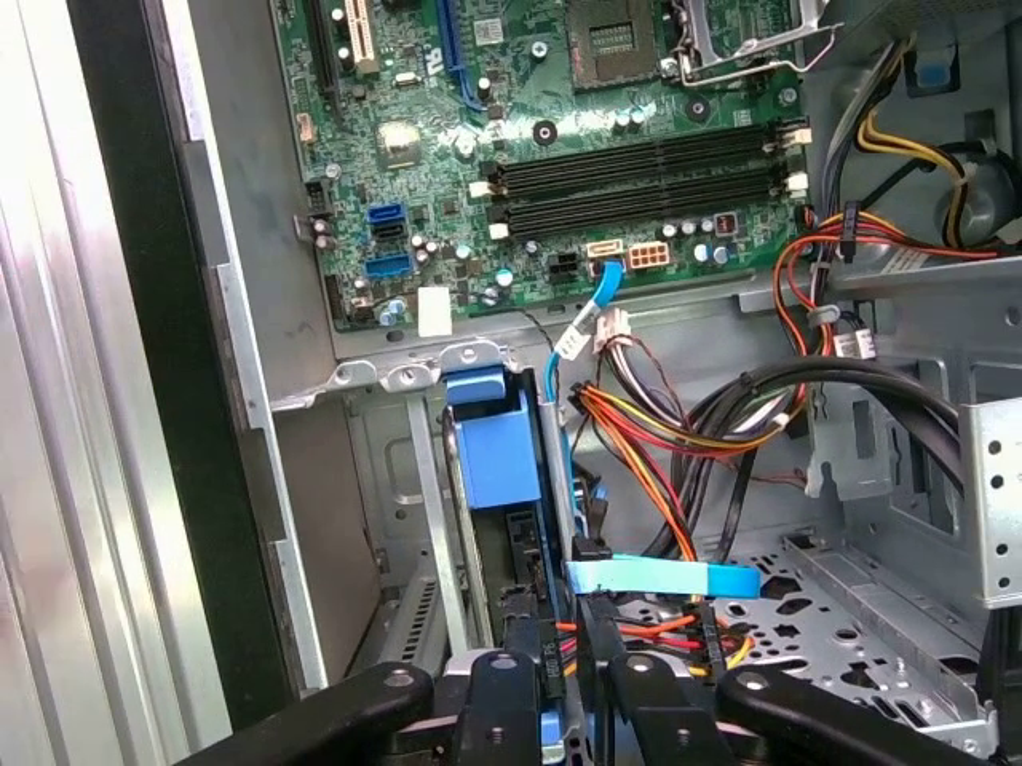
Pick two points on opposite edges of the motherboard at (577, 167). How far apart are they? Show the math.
Actual span: about 24.6 cm
Edges: (302, 167), (800, 167)
Span in pixels = 800 - 302 = 498 px
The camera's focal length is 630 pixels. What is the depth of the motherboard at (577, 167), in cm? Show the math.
Distance = focal length * actual span / span in pixels = 630 * 24.6 / 498 = 31.1 cm
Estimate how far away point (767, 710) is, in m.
0.095
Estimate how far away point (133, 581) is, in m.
0.361
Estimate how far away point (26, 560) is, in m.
0.356
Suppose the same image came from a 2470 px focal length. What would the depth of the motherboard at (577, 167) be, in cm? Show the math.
Distance = focal length * actual span / span in pixels = 2470 * 24.6 / 498 = 122.0 cm
